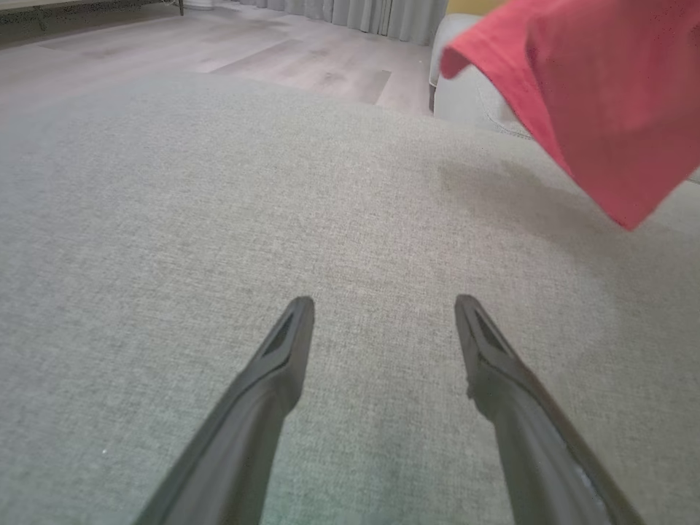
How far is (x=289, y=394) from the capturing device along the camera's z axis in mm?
83

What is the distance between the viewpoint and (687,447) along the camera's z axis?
0.412 ft

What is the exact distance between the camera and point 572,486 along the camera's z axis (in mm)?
51

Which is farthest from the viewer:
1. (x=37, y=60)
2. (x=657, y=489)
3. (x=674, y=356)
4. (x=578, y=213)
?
(x=37, y=60)

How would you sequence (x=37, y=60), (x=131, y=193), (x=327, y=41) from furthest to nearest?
(x=327, y=41) > (x=37, y=60) > (x=131, y=193)

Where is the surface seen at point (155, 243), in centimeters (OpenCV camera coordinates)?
(-9.2, -0.9, 17.9)

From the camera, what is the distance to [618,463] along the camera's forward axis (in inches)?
4.76

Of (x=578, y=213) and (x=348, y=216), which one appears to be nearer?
(x=348, y=216)

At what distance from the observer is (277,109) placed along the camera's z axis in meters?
0.331

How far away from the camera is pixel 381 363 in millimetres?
143

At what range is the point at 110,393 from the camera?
5.03 inches

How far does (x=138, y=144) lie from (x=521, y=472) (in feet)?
0.921

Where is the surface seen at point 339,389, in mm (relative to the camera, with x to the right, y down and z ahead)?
(-4, 48, 135)

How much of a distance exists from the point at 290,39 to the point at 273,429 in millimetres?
2819

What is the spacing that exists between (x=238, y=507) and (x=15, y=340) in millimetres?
133

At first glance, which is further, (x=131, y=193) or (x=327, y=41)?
(x=327, y=41)

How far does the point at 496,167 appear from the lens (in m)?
0.283

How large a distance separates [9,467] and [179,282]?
0.081 m

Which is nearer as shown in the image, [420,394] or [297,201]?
[420,394]

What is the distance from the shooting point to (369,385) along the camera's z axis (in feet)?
0.447

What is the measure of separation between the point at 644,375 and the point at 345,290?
0.143 meters

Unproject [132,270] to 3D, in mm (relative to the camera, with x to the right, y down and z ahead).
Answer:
(-96, 4, 166)

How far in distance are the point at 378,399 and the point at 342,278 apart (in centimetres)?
6.1
